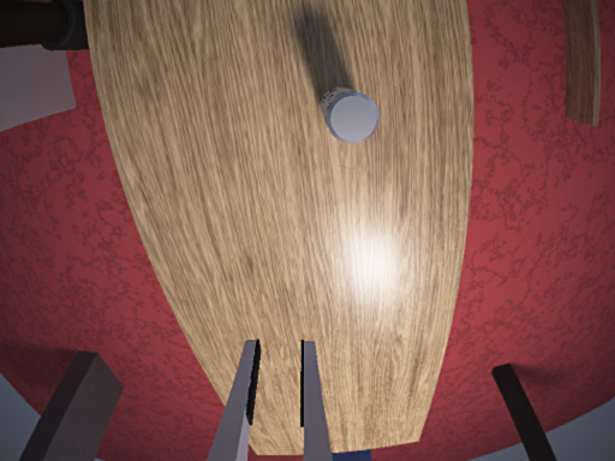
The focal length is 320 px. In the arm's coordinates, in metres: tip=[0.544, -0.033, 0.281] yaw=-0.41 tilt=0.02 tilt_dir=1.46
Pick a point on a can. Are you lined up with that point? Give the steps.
Can: pixel (350, 115)
Where the gripper would land: (300, 142)
Error right in the image ~ 0.052 m
Error up in the image ~ 0.056 m
Image right, in the arm's axes = (cos(yaw), sin(yaw)) = (cos(-0.41), sin(-0.41)) = (0.917, -0.399)
Image up, in the arm's axes = (-sin(yaw), cos(yaw)) = (0.399, 0.917)
Move = error right * image right + error up * image up = 0.052 * (0.917, -0.399) + 0.056 * (0.399, 0.917) = (0.070, 0.031) m
Goal = tip + move = (0.544, -0.033) + (0.070, 0.031) = (0.614, -0.002) m
Length of the move = sqrt(0.070**2 + 0.031**2) = 0.077 m
Lined up (within 0.02 m)? 0.077 >= 0.02, so no
